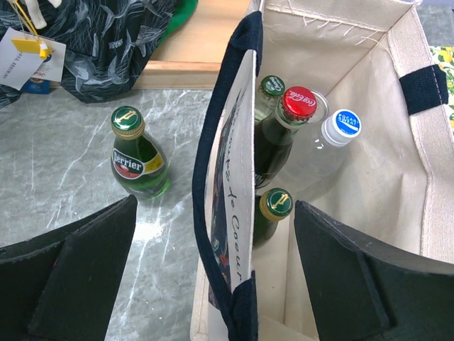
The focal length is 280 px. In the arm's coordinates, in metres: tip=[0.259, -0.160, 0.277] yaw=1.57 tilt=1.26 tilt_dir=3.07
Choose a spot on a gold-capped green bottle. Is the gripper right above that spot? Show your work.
Gold-capped green bottle: pixel (137, 160)
Spot straight below the gripper: (183, 251)
Gap right in the picture ≈ -0.060 m
Gap up in the picture ≈ 0.077 m
Picture right, in the arm's axes = (cos(yaw), sin(yaw)) = (cos(1.57), sin(1.57)) = (0.001, 1.000)
Picture up, in the arm's axes = (-sin(yaw), cos(yaw)) = (-1.000, 0.001)
Move = gap right × picture right + gap up × picture up = -0.060 × (0.001, 1.000) + 0.077 × (-1.000, 0.001) = (-0.077, -0.060) m
New position = tip + move = (0.259, -0.160) + (-0.077, -0.060) = (0.182, -0.220) m
Length of the move = √((-0.077)² + (-0.060)²) = 0.098 m
Lined up (within 0.02 m)? 0.098 ≥ 0.02, so no
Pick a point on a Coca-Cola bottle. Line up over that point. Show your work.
Coca-Cola bottle: pixel (274, 133)
Spot straight below the gripper: (183, 251)
Gap right in the picture ≈ 0.059 m
Gap up in the picture ≈ 0.081 m
Picture right, in the arm's axes = (cos(yaw), sin(yaw)) = (cos(1.57), sin(1.57)) = (0.001, 1.000)
Picture up, in the arm's axes = (-sin(yaw), cos(yaw)) = (-1.000, 0.001)
Move = gap right × picture right + gap up × picture up = 0.059 × (0.001, 1.000) + 0.081 × (-1.000, 0.001) = (-0.081, 0.059) m
New position = tip + move = (0.259, -0.160) + (-0.081, 0.059) = (0.178, -0.101) m
Length of the move = √((-0.081)² + 0.059²) = 0.100 m
Lined up to begin with (within 0.02 m)? 0.100 ≥ 0.02, so no
